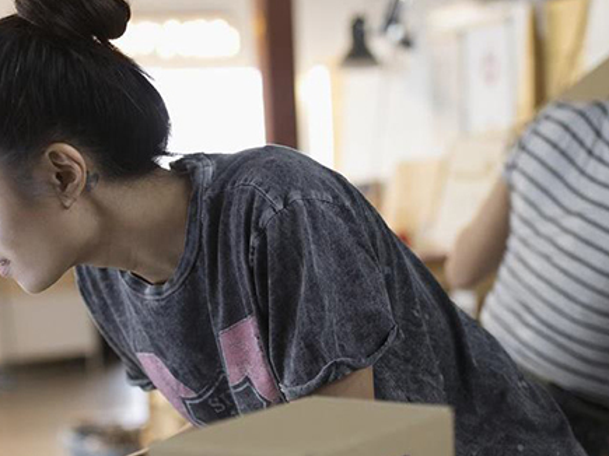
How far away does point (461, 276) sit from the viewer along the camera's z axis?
2.42m

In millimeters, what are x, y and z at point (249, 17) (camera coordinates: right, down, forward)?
(-580, -2234, 13192)

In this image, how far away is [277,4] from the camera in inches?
186

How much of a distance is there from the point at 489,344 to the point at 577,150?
836 mm

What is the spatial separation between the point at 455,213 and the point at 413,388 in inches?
162

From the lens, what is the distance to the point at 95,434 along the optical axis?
4.59 meters

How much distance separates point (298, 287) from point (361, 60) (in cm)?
626

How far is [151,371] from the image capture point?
1.37 metres

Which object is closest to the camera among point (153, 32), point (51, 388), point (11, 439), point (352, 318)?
point (352, 318)

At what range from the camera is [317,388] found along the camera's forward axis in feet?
3.59

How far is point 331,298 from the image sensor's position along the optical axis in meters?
1.11

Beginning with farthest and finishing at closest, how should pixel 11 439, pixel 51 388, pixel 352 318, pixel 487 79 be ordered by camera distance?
pixel 51 388
pixel 11 439
pixel 487 79
pixel 352 318

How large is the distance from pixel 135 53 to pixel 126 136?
37.0 feet

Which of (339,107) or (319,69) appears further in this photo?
(319,69)

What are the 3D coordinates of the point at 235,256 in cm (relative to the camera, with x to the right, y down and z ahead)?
(-7, 3, 118)

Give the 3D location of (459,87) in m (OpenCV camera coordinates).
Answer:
(0.72, -0.65, 5.73)

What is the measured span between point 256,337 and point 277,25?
3666 millimetres

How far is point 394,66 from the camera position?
300 inches

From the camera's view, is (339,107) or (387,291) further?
(339,107)

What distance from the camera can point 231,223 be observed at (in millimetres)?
1181

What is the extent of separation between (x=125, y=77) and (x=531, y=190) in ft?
3.47

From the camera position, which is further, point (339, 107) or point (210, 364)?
point (339, 107)

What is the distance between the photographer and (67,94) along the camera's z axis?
120 cm
